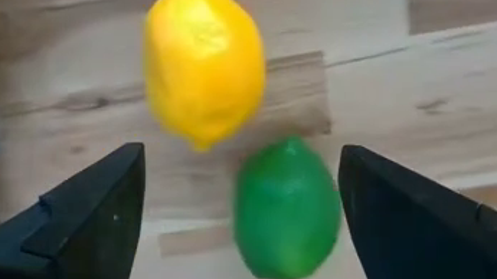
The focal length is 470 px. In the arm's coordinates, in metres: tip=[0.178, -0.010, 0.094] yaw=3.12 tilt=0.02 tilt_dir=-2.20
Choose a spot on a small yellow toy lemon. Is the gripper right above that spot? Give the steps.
Small yellow toy lemon: at (203, 48)
Spot straight below the gripper: (234, 73)
Offset right in the picture ≈ -0.012 m
Offset up in the picture ≈ 0.011 m
Picture right, in the arm's axes = (cos(yaw), sin(yaw)) = (cos(3.12), sin(3.12)) = (-1.000, 0.022)
Picture up, in the arm's axes = (-sin(yaw), cos(yaw)) = (-0.022, -1.000)
Move = offset right · picture right + offset up · picture up = -0.012 · (-1.000, 0.022) + 0.011 · (-0.022, -1.000) = (0.012, -0.011) m
Target = tip + move = (0.178, -0.010) + (0.012, -0.011) = (0.190, -0.021) m
Distance to move = √(0.012² + (-0.011)²) = 0.016 m
Lined up (within 0.02 m)? 0.016 < 0.02, so yes
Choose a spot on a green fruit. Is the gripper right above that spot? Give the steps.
Green fruit: at (287, 202)
Spot straight below the gripper: (234, 73)
Offset right in the picture ≈ 0.023 m
Offset up in the picture ≈ -0.059 m
Picture right, in the arm's axes = (cos(yaw), sin(yaw)) = (cos(3.12), sin(3.12)) = (-1.000, 0.022)
Picture up, in the arm's axes = (-sin(yaw), cos(yaw)) = (-0.022, -1.000)
Move = offset right · picture right + offset up · picture up = 0.023 · (-1.000, 0.022) + (-0.059) · (-0.022, -1.000) = (-0.022, 0.060) m
Target = tip + move = (0.178, -0.010) + (-0.022, 0.060) = (0.156, 0.050) m
Distance to move = √((-0.022)² + 0.060²) = 0.064 m
Lined up (within 0.02 m)? 0.064 ≥ 0.02, so no
